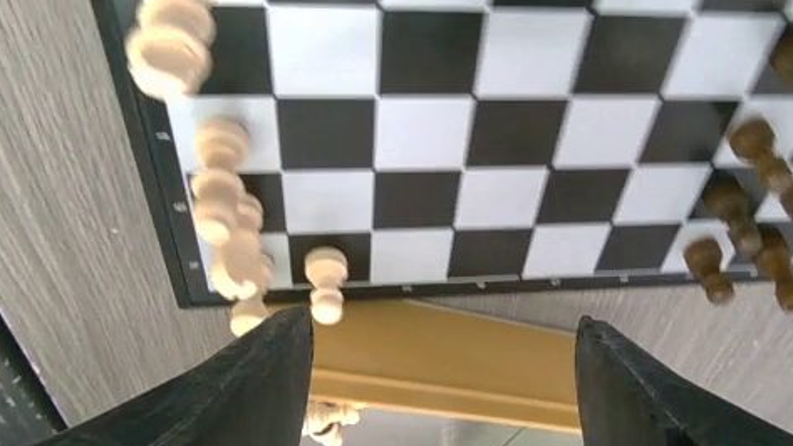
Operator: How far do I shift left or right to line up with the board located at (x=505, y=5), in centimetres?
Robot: right: 1.8 cm
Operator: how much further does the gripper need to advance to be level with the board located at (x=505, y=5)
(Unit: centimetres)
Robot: approx. 10.7 cm
